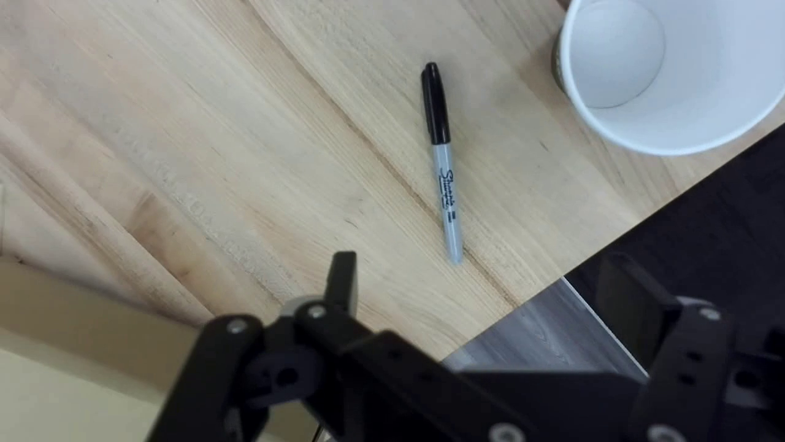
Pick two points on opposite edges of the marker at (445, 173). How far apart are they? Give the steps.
Real size ≈ 13.6 cm
Endpoints: (428, 62), (459, 261)
Size in the image = √((459 - 428)² + (261 - 62)²) = 201 px
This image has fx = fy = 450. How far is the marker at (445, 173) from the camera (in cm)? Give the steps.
Distance = focal length × real size / size in the image = 450 × 13.6 / 201 = 30.4 cm
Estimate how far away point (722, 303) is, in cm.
118.0
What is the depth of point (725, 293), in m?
1.171
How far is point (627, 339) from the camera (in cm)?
14.2
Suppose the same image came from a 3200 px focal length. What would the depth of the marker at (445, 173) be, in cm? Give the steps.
Distance = focal length × real size / size in the image = 3200 × 13.6 / 201 = 216.5 cm
